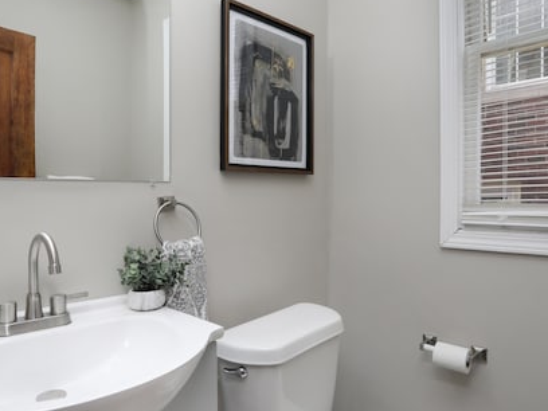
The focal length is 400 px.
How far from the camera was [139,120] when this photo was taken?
1.11m

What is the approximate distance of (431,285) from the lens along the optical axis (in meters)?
1.44

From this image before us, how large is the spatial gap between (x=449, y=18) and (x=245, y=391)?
136 centimetres

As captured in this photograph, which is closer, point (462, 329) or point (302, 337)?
point (302, 337)

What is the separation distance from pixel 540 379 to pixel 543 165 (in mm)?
655

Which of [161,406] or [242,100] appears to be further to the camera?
[242,100]

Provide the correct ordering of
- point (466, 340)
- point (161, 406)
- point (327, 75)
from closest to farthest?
point (161, 406), point (466, 340), point (327, 75)

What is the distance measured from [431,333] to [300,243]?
1.90 feet

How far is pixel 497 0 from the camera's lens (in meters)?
1.32

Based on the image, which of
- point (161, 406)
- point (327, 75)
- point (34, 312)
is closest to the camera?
point (161, 406)

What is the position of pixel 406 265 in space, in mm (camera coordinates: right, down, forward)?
(494, 223, 1497)

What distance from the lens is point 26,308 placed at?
882mm

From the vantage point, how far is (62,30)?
99 cm

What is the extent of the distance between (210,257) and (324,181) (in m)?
0.66

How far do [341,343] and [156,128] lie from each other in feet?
3.82

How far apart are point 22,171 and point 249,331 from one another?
73cm

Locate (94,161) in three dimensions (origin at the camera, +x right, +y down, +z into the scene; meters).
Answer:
(-0.46, -0.11, 1.03)

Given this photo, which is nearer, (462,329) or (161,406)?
(161,406)

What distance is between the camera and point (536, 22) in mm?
1247

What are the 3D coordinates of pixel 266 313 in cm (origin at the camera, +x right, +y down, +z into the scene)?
(-3, 39, 146)

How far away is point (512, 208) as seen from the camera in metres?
1.30

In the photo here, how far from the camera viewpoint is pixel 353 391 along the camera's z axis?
166cm

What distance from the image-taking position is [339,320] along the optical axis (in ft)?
4.22
